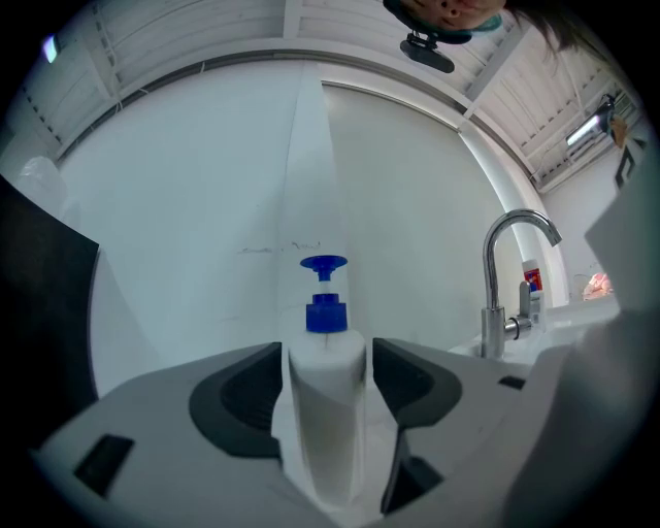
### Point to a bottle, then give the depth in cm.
(327, 393), 7.4 cm

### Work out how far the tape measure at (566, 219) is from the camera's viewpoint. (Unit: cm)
I can't answer that: there isn't a tape measure in the photo.

